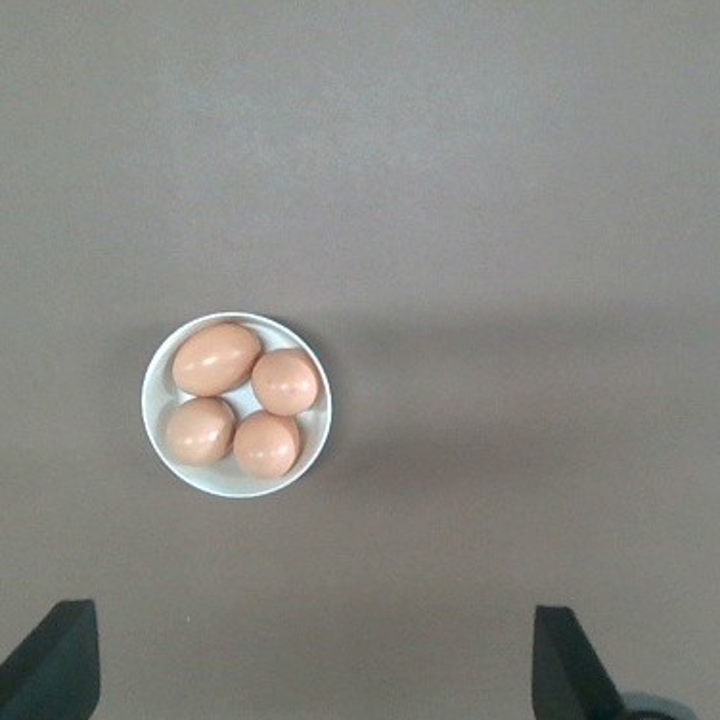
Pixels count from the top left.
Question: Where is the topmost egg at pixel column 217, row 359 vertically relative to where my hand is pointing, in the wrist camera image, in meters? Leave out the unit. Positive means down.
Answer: -0.021

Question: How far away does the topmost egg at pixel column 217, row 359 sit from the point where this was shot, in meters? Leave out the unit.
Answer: 0.466

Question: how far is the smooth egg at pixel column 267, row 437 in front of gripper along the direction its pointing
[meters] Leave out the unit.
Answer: 0.300

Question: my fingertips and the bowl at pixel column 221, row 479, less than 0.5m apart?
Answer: yes

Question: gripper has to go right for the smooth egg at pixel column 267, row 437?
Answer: no

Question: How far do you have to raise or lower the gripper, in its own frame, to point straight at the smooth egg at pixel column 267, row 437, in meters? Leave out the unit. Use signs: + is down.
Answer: +0.028

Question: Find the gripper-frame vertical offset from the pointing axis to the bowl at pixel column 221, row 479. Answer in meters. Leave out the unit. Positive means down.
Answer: +0.057

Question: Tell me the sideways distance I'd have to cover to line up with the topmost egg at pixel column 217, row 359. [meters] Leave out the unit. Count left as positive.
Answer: +0.084

